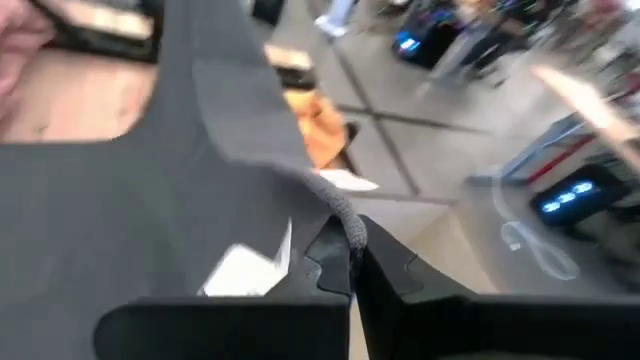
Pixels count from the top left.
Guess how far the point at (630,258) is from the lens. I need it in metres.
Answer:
2.644 m
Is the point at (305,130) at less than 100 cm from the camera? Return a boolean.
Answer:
True
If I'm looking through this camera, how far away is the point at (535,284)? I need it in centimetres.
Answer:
203.3 cm
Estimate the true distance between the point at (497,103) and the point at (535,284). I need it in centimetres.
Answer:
235.7 cm
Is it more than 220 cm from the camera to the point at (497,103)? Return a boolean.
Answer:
True
